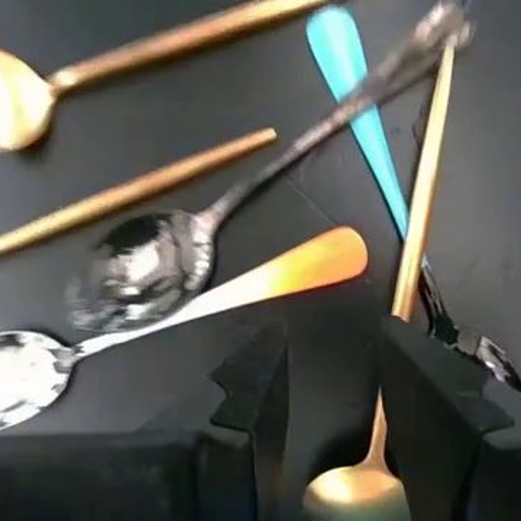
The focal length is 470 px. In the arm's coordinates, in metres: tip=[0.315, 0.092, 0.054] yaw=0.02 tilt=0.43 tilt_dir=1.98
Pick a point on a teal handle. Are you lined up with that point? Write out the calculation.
Teal handle: pixel (371, 141)
Going straight down, the gripper lands at: (350, 319)
Error right in the picture ~ 0.007 m
Error up in the picture ~ 0.062 m
Picture right, in the arm's axes = (cos(yaw), sin(yaw)) = (cos(0.02), sin(0.02)) = (1.000, 0.020)
Picture up, in the arm's axes = (-sin(yaw), cos(yaw)) = (-0.020, 1.000)
Move = error right * picture right + error up * picture up = 0.007 * (1.000, 0.020) + 0.062 * (-0.020, 1.000) = (0.006, 0.062) m
New position = tip + move = (0.315, 0.092) + (0.006, 0.062) = (0.321, 0.154) m
Length of the move = sqrt(0.006**2 + 0.062**2) = 0.062 m
Lined up (within 0.02 m)? 0.062 >= 0.02, so no
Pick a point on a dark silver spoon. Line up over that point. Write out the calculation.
Dark silver spoon: pixel (142, 268)
Going straight down, the gripper lands at: (350, 319)
Error right in the picture ~ -0.076 m
Error up in the picture ~ 0.018 m
Picture right, in the arm's axes = (cos(yaw), sin(yaw)) = (cos(0.02), sin(0.02)) = (1.000, 0.020)
Picture up, in the arm's axes = (-sin(yaw), cos(yaw)) = (-0.020, 1.000)
Move = error right * picture right + error up * picture up = -0.076 * (1.000, 0.020) + 0.018 * (-0.020, 1.000) = (-0.076, 0.016) m
New position = tip + move = (0.315, 0.092) + (-0.076, 0.016) = (0.239, 0.108) m
Length of the move = sqrt((-0.076)**2 + 0.016**2) = 0.078 m
Lined up before the move (within 0.02 m)? 0.078 >= 0.02, so no
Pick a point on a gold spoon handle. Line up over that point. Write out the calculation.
Gold spoon handle: pixel (420, 188)
Going straight down, the gripper lands at: (350, 319)
Error right in the picture ~ 0.024 m
Error up in the picture ~ 0.046 m
Picture right, in the arm's axes = (cos(yaw), sin(yaw)) = (cos(0.02), sin(0.02)) = (1.000, 0.020)
Picture up, in the arm's axes = (-sin(yaw), cos(yaw)) = (-0.020, 1.000)
Move = error right * picture right + error up * picture up = 0.024 * (1.000, 0.020) + 0.046 * (-0.020, 1.000) = (0.023, 0.046) m
New position = tip + move = (0.315, 0.092) + (0.023, 0.046) = (0.338, 0.138) m
Length of the move = sqrt(0.023**2 + 0.046**2) = 0.051 m
Lined up before the move (within 0.02 m)? 0.051 >= 0.02, so no
